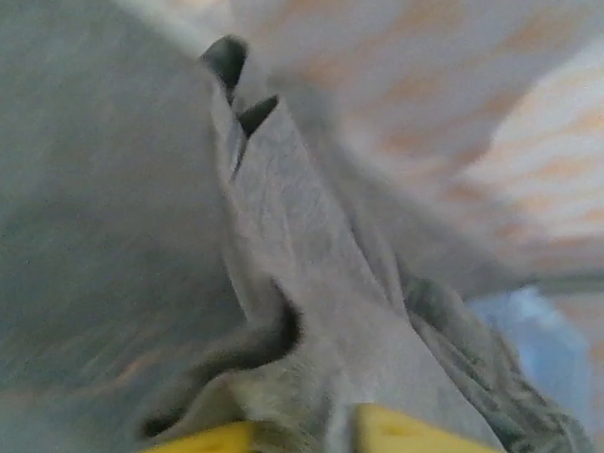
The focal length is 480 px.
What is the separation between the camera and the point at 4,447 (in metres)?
0.28

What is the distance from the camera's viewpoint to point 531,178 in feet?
1.99

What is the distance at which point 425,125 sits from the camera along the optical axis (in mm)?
544

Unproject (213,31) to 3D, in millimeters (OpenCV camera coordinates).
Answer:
(-82, -180, 453)

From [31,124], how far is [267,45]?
23.2 centimetres

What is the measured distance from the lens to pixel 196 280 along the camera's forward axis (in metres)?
0.40

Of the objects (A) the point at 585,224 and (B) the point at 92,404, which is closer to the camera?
(B) the point at 92,404

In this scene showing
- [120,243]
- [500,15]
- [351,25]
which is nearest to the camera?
[120,243]

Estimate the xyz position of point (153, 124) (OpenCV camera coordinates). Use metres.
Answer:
(-0.120, -0.082, 0.391)

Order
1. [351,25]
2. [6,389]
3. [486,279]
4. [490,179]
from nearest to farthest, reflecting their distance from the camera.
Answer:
[6,389]
[351,25]
[490,179]
[486,279]

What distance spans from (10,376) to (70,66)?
21.9 centimetres

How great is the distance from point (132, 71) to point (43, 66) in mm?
68

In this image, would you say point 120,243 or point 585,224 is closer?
point 120,243

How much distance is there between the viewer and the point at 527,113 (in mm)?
497

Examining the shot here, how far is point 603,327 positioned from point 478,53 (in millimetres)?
597

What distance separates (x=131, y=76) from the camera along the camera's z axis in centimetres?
38.4

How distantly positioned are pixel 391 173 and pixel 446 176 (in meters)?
0.08

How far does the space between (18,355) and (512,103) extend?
0.48 meters

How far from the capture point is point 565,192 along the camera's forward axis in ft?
2.04

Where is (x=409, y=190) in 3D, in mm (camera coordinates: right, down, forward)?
(141, -47, 639)

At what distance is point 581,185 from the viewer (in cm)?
60.1

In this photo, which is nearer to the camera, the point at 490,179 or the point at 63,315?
the point at 63,315

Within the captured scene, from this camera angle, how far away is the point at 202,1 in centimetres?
43.2
